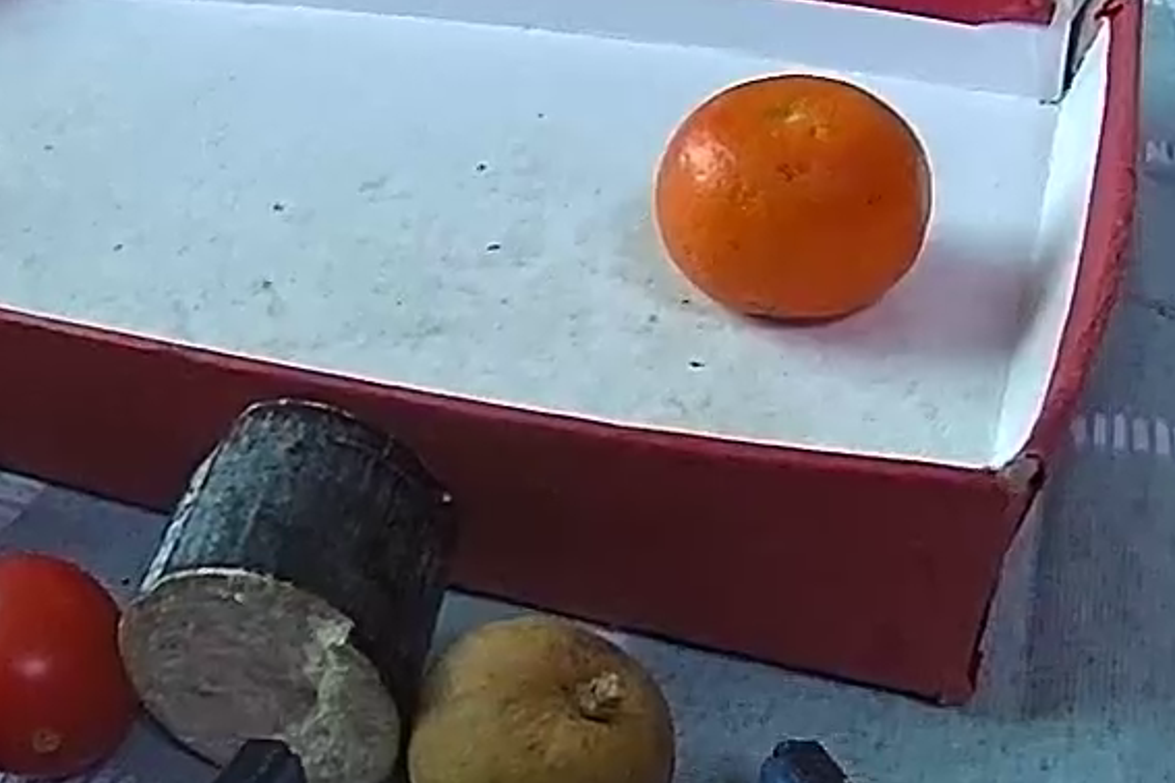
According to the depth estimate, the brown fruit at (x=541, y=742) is 15 cm from the camera.
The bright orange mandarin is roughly 4 cm across.
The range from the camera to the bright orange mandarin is 24 cm.
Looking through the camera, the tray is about 31 cm away.
